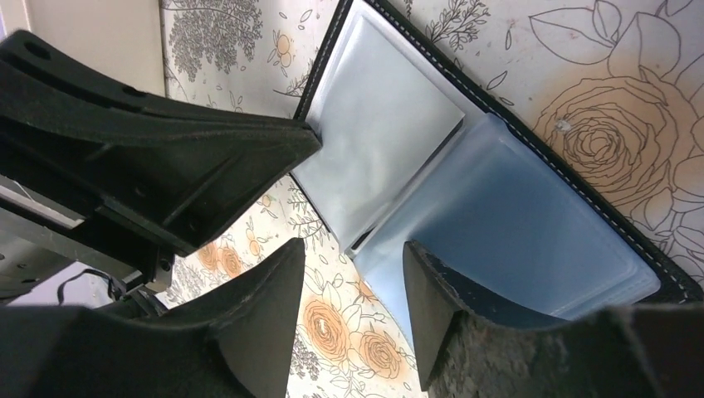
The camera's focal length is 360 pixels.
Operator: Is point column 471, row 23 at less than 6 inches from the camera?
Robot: yes
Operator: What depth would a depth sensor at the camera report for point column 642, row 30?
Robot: approx. 3.7 inches
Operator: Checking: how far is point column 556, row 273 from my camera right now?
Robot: approx. 4.6 inches
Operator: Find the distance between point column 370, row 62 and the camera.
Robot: approx. 6.1 inches
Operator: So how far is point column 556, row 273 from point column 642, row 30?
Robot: approx. 2.9 inches
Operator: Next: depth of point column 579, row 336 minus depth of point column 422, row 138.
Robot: approx. -4.2 inches
